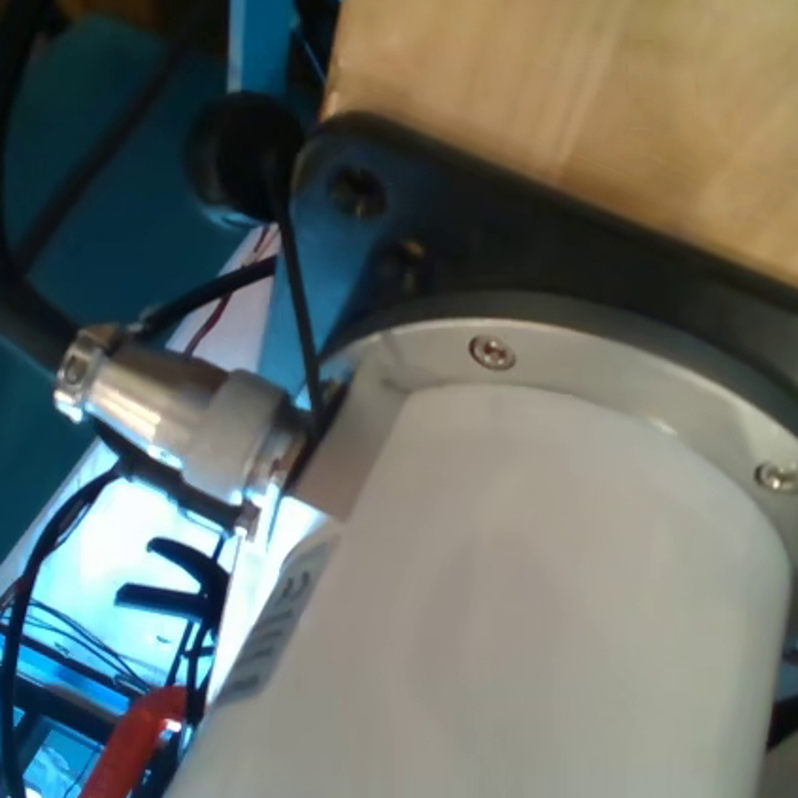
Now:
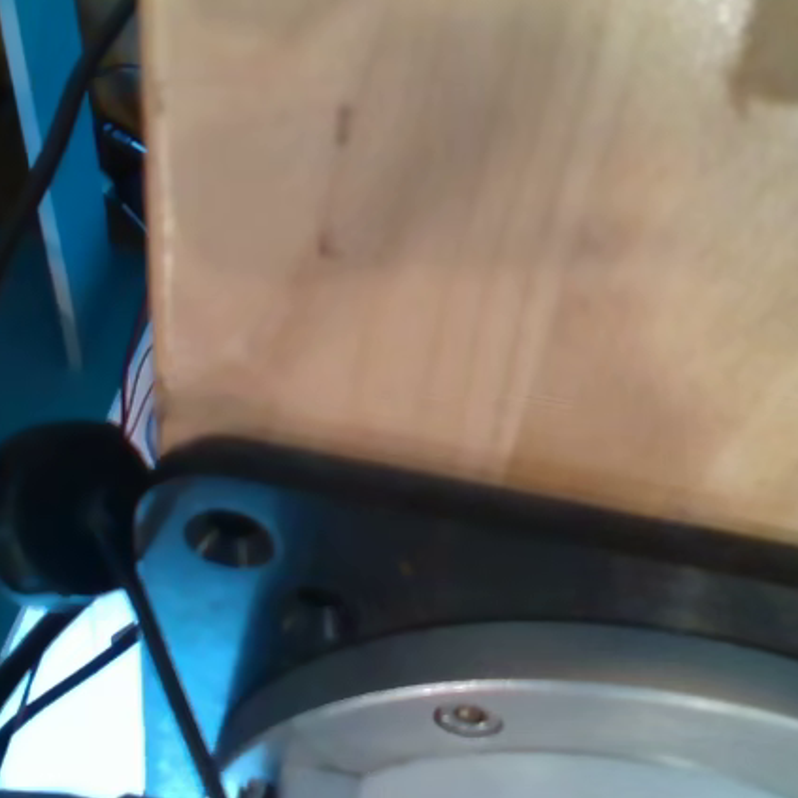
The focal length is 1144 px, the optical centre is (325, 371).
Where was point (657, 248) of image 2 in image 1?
[691, 8]
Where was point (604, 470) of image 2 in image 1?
[628, 185]
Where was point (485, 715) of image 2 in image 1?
[505, 352]
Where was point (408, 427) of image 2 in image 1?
[499, 126]
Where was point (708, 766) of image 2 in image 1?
[652, 421]
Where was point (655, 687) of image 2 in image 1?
[626, 347]
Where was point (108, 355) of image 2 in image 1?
hidden
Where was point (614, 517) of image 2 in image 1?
[628, 224]
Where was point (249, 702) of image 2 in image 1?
[346, 329]
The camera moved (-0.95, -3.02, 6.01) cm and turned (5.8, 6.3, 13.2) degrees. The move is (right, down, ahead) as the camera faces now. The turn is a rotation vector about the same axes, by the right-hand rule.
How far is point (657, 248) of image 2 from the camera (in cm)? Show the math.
Same point in image 1: (691, 8)
Lens distortion: small
Without the rotation = (691, 8) rotated by (-5.8, -6.3, -13.2) degrees = (475, 83)
Parallax in x = 475 - 657 = -182 px
Pixels from centre = 475 - 325 = 150 px
Depth = (focal length * move right - pixels from centre * move ahead) / parallax = (1144 * (-0.95) - 150 * 6.01) / (-182) = (-1086.8 - 901.5) / (-182) = -1988.3 / (-182) = 10.9 cm
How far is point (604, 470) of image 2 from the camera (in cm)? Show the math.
Same point in image 1: (628, 185)
Lens distortion: small
Without the rotation = (628, 185) rotated by (-5.8, -6.3, -13.2) degrees = (459, 256)
Parallax in y = 256 - 470 = -214 px
Pixels from centre = 256 - 371 = -115 px
Depth = (focal length * move down - pixels from centre * move ahead) / parallax = (1144 * (-3.02) - (-115) * 6.01) / (-214) = (-3454.88 - (-691.15)) / (-214) = -2763.73 / (-214) = 12.9 cm
